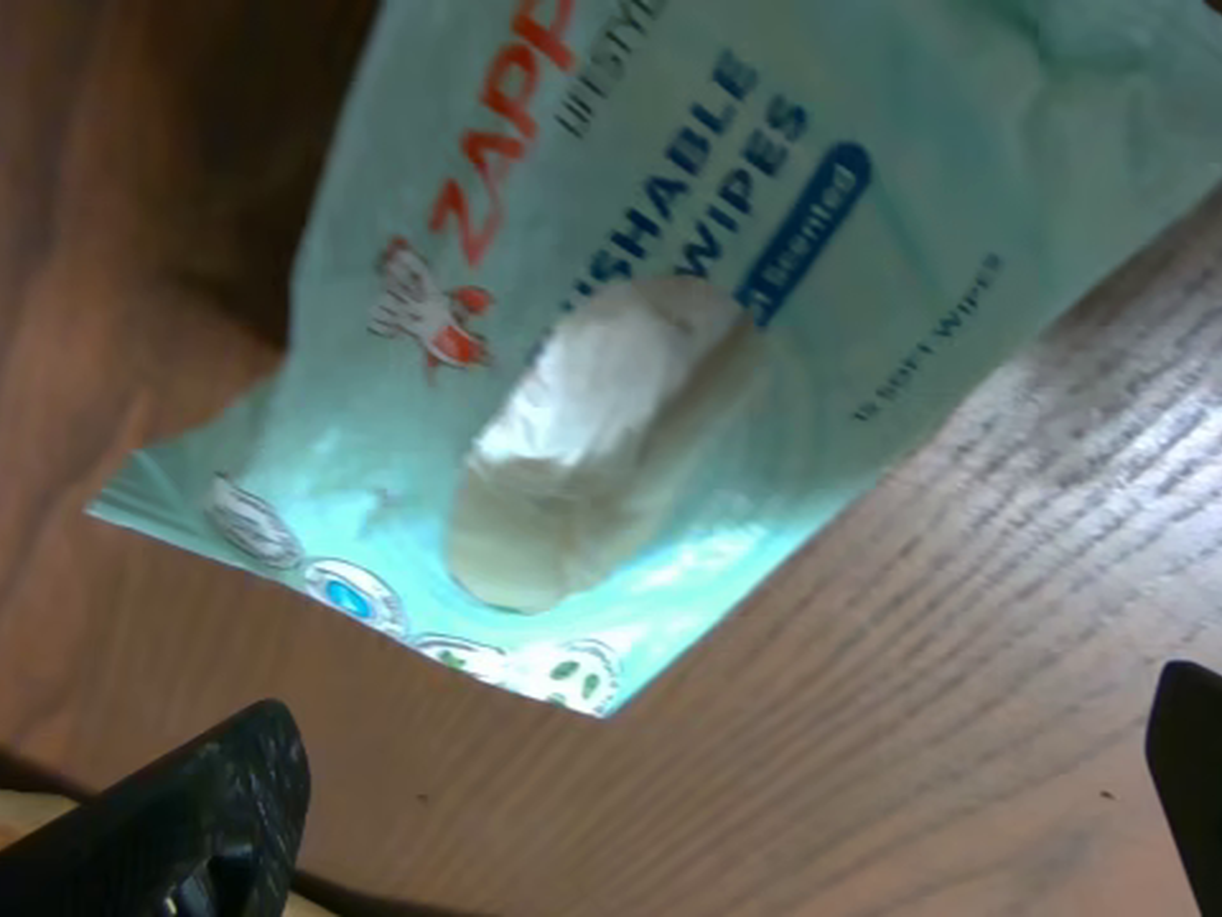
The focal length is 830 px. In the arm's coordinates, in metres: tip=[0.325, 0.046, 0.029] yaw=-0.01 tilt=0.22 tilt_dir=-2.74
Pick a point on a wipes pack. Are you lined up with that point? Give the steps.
Wipes pack: pixel (703, 225)
Where the gripper would land: (733, 643)
Error right in the picture: about -0.002 m
Error up in the picture: about 0.058 m
Picture right, in the arm's axes = (cos(yaw), sin(yaw)) = (cos(-0.01), sin(-0.01)) = (1.000, -0.010)
Picture up, in the arm's axes = (-sin(yaw), cos(yaw)) = (0.010, 1.000)
Move = error right * picture right + error up * picture up = -0.002 * (1.000, -0.010) + 0.058 * (0.010, 1.000) = (-0.001, 0.058) m
New position = tip + move = (0.325, 0.046) + (-0.001, 0.058) = (0.324, 0.104) m
Distance to move = sqrt((-0.001)^2 + 0.058^2) = 0.058 m
Lined up (within 0.02 m)? 0.058 >= 0.02, so no
